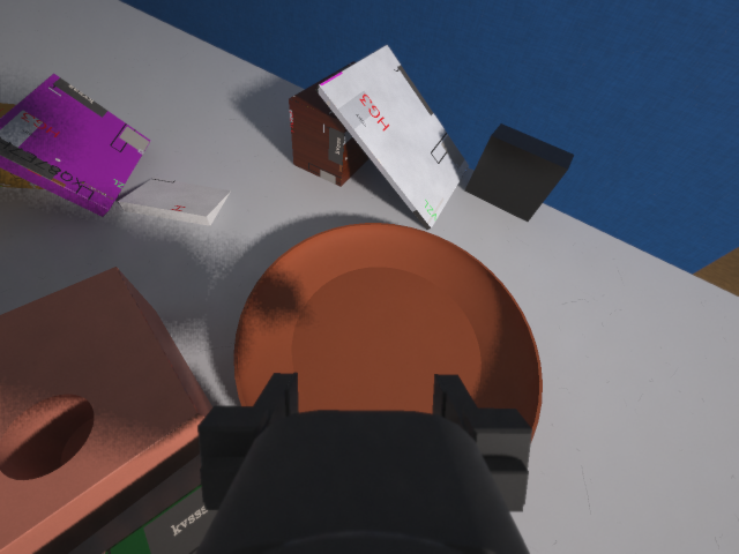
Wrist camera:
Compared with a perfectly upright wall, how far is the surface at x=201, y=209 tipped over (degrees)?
78 degrees
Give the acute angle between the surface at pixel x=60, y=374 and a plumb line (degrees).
90 degrees
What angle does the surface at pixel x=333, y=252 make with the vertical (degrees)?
62 degrees
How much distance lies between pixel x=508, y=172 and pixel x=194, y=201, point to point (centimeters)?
31.1 centimeters
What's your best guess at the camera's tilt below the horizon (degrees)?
54 degrees
